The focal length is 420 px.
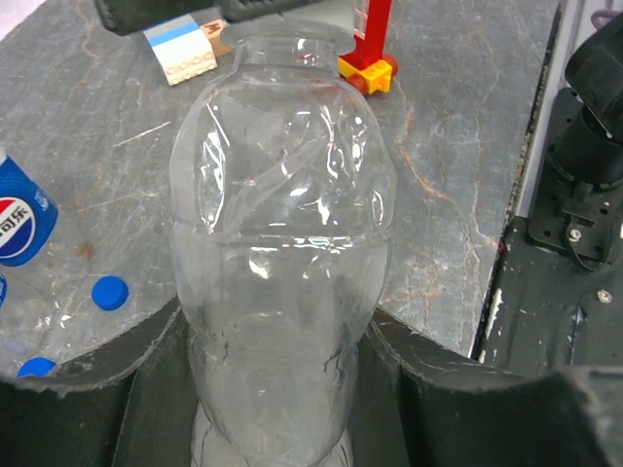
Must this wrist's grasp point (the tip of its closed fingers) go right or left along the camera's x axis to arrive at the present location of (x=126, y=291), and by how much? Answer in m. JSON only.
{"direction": "left", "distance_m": 0.154}

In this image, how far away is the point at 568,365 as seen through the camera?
0.33 meters

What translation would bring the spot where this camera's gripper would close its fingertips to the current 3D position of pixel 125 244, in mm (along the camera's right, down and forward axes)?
(-168, -8, 247)

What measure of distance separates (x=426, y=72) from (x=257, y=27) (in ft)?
1.50

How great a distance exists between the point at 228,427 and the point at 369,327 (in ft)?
0.13

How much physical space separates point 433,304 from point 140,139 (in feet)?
1.16

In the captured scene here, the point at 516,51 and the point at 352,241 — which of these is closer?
the point at 352,241

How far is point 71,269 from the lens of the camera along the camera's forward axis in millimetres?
384

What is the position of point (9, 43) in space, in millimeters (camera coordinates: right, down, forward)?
(-434, -274, 567)

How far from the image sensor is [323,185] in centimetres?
8.4

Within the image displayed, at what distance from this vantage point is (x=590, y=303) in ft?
1.15

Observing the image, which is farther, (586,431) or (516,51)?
(516,51)

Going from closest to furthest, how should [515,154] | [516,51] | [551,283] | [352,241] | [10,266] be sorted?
[352,241] < [10,266] < [551,283] < [515,154] < [516,51]

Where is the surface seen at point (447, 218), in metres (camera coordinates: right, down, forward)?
(0.124, -0.014, 0.398)

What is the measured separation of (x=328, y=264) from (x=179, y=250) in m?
0.03

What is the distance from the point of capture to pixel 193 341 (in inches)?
4.02

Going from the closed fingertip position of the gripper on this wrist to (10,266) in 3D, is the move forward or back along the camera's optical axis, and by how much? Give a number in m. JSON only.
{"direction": "forward", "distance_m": 0.162}

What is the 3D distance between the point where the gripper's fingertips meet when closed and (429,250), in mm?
262

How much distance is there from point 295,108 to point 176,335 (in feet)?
0.18

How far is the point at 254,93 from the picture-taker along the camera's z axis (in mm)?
85

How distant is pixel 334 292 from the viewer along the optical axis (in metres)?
0.09

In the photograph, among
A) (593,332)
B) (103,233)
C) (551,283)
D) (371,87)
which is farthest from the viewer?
(371,87)

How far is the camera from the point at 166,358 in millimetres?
83

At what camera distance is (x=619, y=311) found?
0.35 metres

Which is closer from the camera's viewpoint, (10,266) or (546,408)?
(546,408)

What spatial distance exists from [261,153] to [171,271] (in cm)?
32.4

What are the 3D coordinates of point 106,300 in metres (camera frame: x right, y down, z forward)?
(-0.180, 0.059, 0.356)
